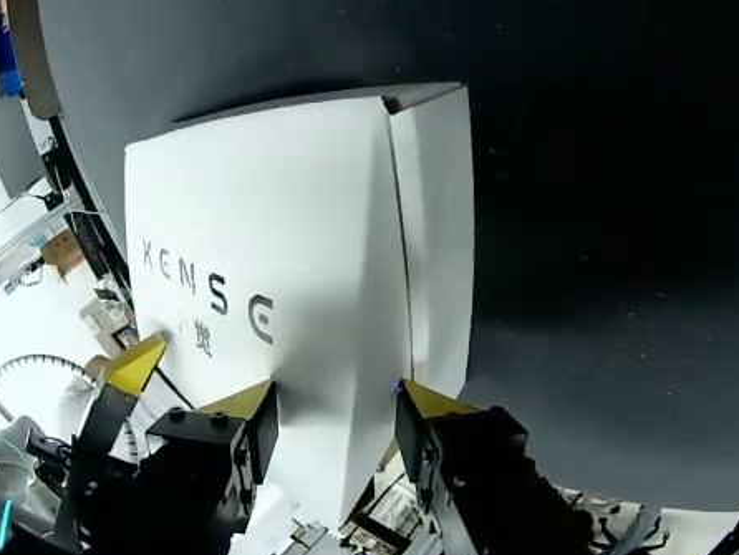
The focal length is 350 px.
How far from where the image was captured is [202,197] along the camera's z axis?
0.378 ft

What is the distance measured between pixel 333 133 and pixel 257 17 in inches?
3.47

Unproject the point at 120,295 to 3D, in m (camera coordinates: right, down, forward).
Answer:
(-1.148, 0.097, 1.318)

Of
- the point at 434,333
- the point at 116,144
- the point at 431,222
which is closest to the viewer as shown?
the point at 431,222

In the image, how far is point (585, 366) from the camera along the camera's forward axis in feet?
0.38

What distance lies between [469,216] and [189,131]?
10.6 centimetres

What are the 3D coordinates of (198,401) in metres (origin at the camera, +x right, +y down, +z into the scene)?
(-0.094, 0.070, 0.168)

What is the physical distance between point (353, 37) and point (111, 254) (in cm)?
135.2

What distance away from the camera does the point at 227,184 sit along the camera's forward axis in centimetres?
10.5

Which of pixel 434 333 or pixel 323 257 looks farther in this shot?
pixel 434 333

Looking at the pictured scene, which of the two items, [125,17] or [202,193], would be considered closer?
[202,193]

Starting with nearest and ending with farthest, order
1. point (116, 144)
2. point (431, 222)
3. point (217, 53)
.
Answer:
point (431, 222), point (217, 53), point (116, 144)

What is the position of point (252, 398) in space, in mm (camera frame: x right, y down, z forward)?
(-36, 38, 100)

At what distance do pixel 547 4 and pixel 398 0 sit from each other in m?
0.04

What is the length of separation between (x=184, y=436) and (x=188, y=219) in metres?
0.09

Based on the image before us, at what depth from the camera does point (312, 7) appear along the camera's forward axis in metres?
0.10

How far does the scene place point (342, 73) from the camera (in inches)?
4.31

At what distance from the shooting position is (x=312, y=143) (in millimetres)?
82

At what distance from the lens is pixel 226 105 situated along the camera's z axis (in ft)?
0.51

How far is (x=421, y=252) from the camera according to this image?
0.09 meters

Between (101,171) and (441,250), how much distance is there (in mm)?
537

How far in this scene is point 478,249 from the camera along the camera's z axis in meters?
0.12

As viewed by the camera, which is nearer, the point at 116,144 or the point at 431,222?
the point at 431,222
